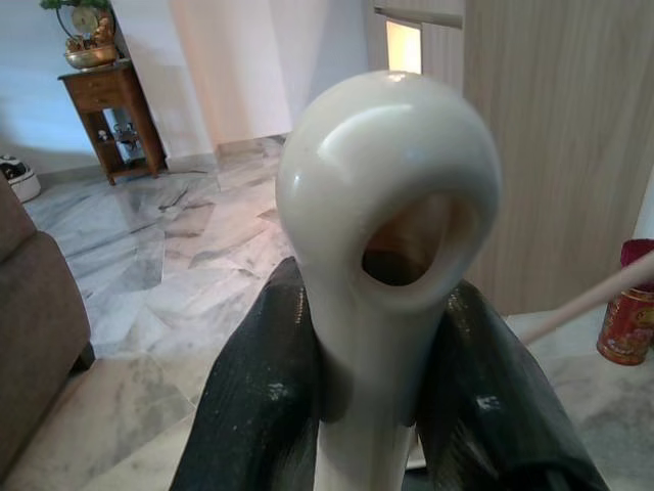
Which is nearer to the camera, would you say: the spot at <451, 33> or the spot at <165, 376>? the spot at <451, 33>
Depth reading at the spot at <373, 368>? 67 millimeters
I want to know how far the spot at <524, 258> is from the camera. 1111 millimeters
